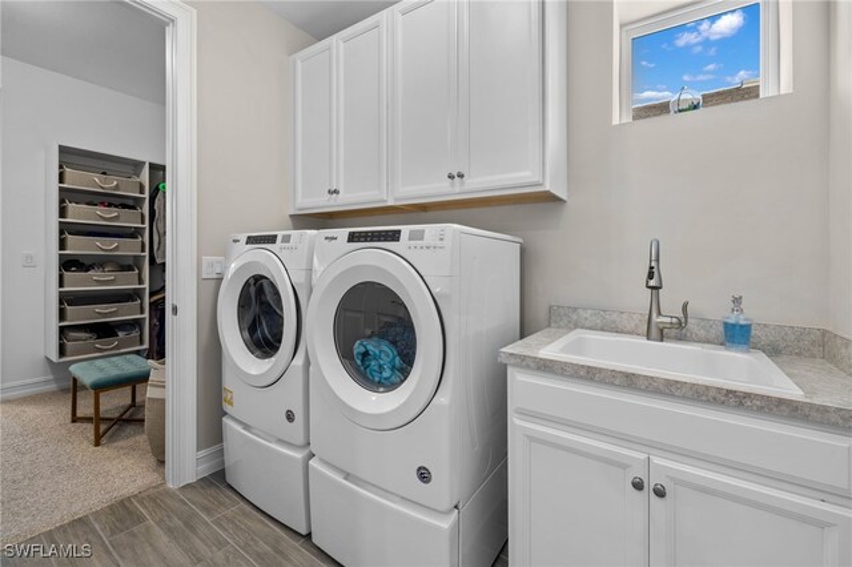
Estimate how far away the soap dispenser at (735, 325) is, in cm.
130.7
